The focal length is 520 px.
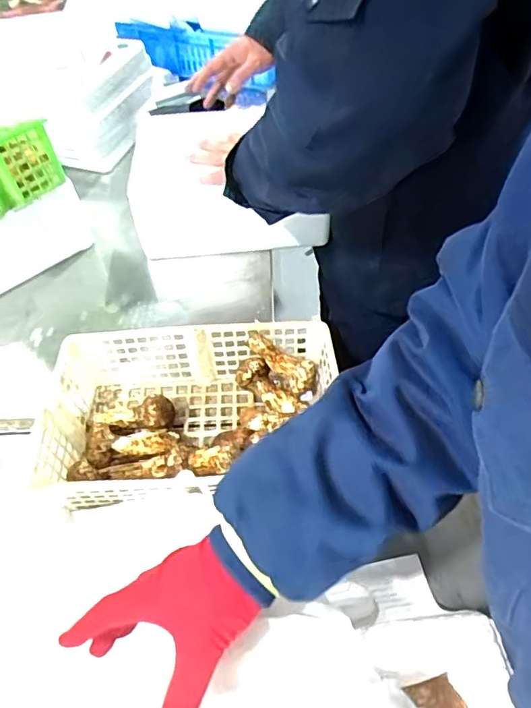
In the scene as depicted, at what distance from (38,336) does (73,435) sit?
215mm

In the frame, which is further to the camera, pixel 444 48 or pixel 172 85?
pixel 172 85

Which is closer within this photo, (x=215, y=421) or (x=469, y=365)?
(x=469, y=365)

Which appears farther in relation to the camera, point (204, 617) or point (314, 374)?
point (314, 374)

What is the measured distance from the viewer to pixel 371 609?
1.609 ft

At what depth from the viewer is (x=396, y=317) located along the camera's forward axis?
84.3cm

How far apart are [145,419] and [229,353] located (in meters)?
0.129

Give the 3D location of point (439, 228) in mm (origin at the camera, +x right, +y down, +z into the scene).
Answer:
(235, -171, 700)

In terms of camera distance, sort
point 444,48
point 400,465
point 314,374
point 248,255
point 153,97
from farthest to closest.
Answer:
1. point 153,97
2. point 248,255
3. point 314,374
4. point 444,48
5. point 400,465

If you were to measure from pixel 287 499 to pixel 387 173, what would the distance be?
323mm

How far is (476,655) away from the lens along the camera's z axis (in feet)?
1.217

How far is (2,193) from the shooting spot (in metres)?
0.659

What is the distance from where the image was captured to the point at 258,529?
310 millimetres

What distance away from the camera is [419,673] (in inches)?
14.84

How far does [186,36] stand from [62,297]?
25.25 inches

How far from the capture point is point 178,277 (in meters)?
0.843

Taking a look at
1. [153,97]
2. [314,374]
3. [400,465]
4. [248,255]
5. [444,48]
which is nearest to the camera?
[400,465]

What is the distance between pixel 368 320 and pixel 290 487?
0.637 meters

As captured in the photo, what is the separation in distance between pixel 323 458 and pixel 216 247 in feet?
1.776

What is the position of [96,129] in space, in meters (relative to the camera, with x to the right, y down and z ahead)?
(-0.289, -0.384, 0.881)

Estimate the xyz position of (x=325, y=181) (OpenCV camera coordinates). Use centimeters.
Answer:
(6.0, -17.1, 51.0)

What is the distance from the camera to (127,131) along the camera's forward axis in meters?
0.964

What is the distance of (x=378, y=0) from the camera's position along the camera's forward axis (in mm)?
375
